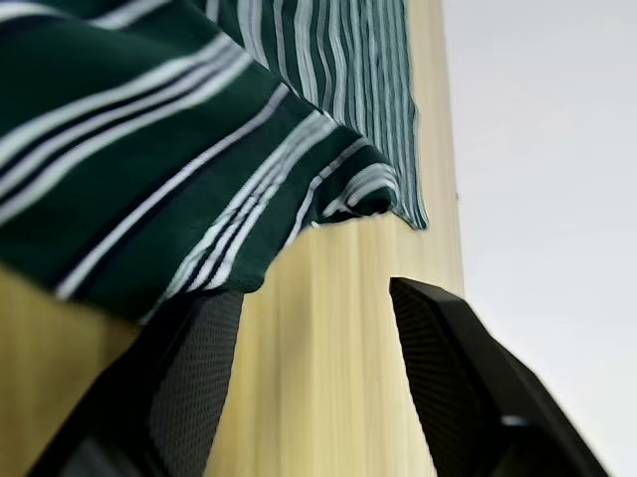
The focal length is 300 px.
closest to lens, the sleeve cloth at (150, 130) or the surface at (513, 167): The sleeve cloth at (150, 130).
farther from viewpoint the surface at (491, 225) vs the surface at (40, 313): The surface at (491, 225).
the surface at (275, 352) depth (from camera): 123mm.
the surface at (175, 123) observed depth: 84mm.
3D distance between the surface at (43, 170) and the sleeve cloth at (150, 130): 26mm.
the surface at (312, 390) depth (from camera): 144mm.
